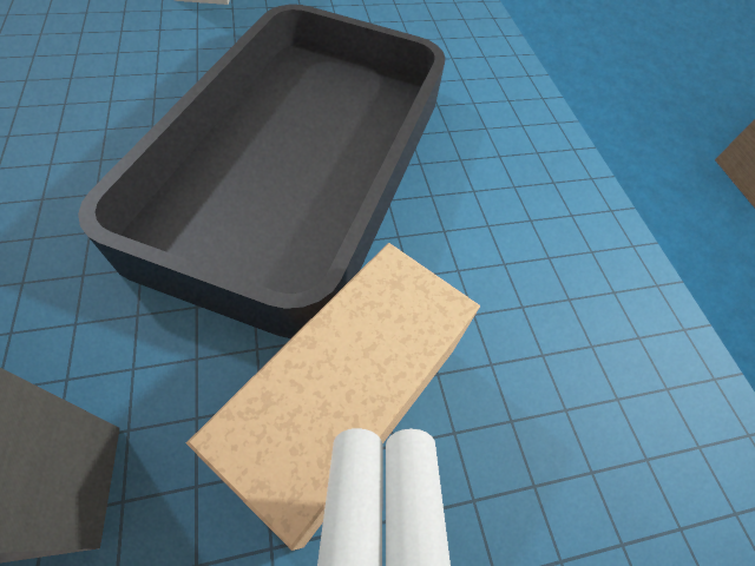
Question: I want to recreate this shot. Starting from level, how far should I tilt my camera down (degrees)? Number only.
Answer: 59

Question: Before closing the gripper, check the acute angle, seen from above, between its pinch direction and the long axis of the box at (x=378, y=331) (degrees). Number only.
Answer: 52

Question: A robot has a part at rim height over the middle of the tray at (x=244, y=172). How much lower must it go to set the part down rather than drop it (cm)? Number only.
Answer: 2.1

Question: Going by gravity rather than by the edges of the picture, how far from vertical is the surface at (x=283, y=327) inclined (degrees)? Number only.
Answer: 0

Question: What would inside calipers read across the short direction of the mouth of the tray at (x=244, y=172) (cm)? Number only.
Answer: 9.5

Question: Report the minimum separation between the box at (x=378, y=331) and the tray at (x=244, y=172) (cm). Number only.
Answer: 0.7

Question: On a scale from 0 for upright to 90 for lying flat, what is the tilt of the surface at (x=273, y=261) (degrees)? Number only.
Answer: 90

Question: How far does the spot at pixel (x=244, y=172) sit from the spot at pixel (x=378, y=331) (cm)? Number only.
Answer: 12.1

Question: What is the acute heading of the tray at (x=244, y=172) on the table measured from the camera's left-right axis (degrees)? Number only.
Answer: 70

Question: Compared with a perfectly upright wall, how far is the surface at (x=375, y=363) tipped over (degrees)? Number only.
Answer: 90

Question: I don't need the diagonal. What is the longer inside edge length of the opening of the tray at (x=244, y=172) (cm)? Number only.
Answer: 17.2

